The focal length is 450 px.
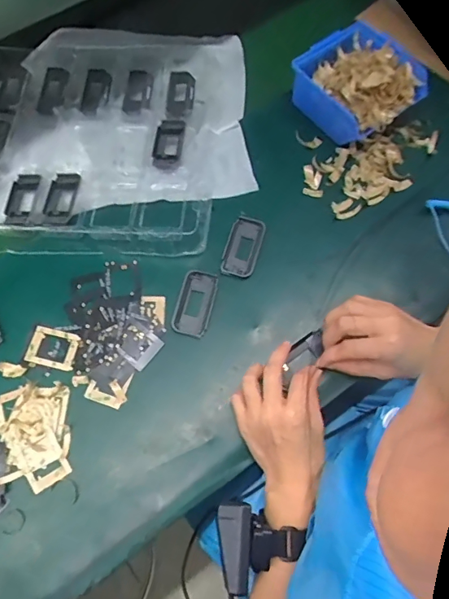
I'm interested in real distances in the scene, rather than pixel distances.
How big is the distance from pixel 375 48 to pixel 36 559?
27.02 inches

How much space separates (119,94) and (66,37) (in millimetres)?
131

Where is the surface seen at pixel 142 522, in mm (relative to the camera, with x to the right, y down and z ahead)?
(-79, 214, 438)

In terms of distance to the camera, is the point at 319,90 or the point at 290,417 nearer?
the point at 290,417

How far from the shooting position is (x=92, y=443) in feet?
1.51

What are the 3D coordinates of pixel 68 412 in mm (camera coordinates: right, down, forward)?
(-162, 117, 472)

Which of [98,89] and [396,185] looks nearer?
[396,185]

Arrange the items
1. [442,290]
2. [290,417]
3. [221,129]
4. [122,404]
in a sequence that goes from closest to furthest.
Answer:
[290,417] < [122,404] < [442,290] < [221,129]

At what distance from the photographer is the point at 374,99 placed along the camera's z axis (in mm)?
565

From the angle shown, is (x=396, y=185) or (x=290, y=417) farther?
(x=396, y=185)

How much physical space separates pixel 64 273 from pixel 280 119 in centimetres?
33.4

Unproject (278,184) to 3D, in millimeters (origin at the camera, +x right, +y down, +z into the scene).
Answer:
(68, -145, 573)

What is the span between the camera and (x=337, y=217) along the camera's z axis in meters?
0.56

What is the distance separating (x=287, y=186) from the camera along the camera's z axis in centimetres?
57.3

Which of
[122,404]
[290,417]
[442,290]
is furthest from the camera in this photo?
[442,290]

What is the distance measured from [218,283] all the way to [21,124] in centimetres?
35.5

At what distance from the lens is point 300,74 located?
1.900 ft

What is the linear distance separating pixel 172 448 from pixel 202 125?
0.40 m

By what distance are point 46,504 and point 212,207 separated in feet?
1.22

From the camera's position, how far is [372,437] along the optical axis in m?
0.37

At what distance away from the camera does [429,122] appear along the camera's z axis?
0.60 m

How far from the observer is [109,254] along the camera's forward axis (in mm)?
538

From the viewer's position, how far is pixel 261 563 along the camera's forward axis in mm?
387
